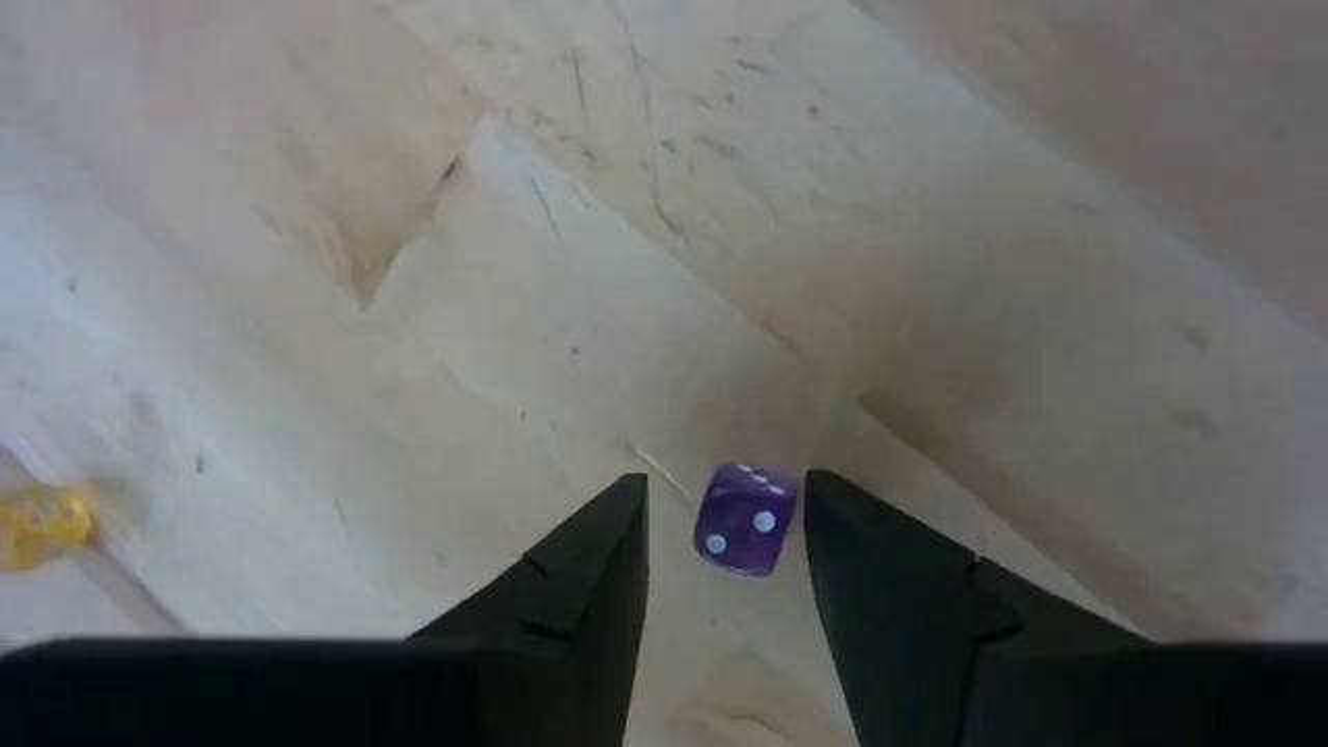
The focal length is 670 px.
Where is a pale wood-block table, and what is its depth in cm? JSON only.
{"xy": [936, 247], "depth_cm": 9.3}
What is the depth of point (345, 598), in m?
0.13
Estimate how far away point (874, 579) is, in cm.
7.9
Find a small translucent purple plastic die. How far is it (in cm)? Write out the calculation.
Pixel: (741, 517)
Edges: (728, 567), (760, 470)
Size in pixels = √((760 - 728)² + (567 - 470)²) = 102 px
Real size ≈ 1.5 cm
Distance from the camera = focal length · real size / size in pixels = 670 · 1.5 / 102 = 9.9 cm
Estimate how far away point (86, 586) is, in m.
0.15
